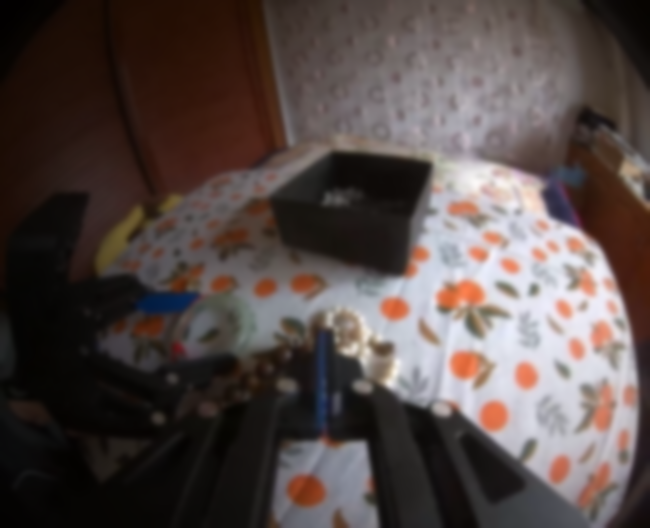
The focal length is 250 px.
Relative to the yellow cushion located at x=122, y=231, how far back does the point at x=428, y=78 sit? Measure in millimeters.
844 mm.
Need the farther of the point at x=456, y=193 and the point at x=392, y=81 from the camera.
The point at x=392, y=81.
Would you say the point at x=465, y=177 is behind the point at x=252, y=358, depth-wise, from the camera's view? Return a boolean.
True
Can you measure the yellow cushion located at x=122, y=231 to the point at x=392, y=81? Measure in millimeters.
1943 mm.
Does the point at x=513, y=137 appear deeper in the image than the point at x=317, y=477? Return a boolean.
True
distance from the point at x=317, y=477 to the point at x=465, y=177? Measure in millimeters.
1107 mm.
